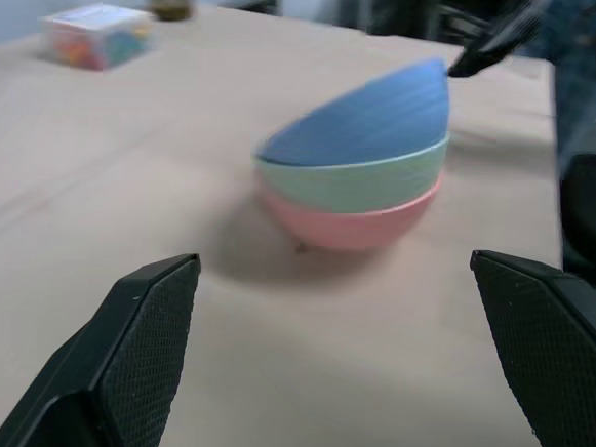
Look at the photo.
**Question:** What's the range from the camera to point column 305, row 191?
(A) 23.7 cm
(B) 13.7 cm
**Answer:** A

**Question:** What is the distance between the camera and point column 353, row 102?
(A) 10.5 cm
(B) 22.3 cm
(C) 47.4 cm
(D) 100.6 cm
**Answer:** B

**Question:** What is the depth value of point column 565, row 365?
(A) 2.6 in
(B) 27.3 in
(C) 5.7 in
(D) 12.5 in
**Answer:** A

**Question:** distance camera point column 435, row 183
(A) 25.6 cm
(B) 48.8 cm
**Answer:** A

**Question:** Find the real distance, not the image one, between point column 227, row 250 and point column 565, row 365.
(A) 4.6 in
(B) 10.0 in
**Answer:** B

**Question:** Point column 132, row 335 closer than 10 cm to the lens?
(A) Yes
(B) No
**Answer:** A

